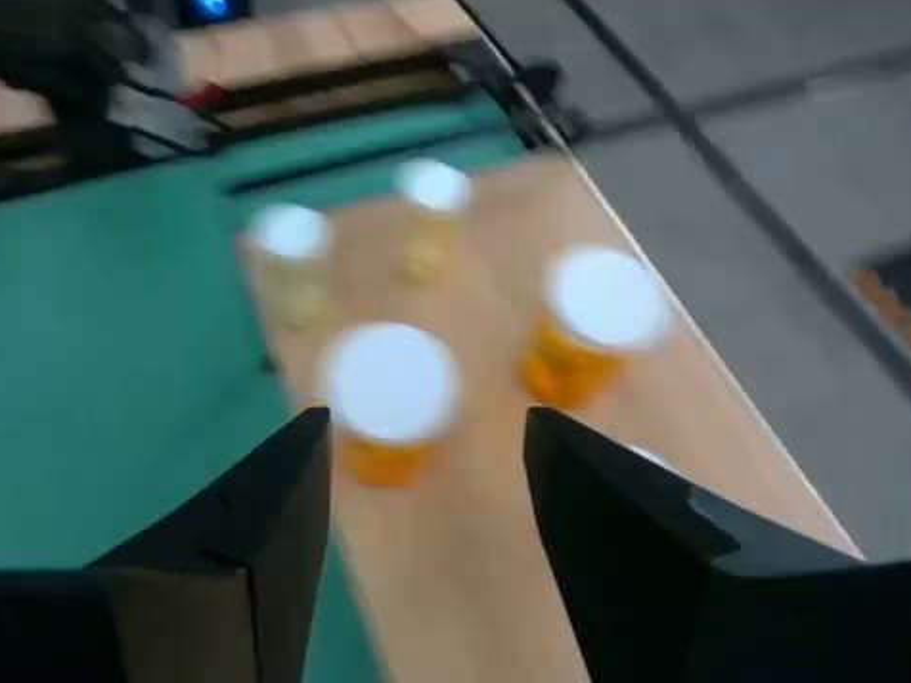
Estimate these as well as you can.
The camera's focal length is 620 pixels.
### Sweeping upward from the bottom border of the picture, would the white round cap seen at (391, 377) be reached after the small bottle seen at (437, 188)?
no

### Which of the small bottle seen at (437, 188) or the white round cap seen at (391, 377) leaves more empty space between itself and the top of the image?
the white round cap

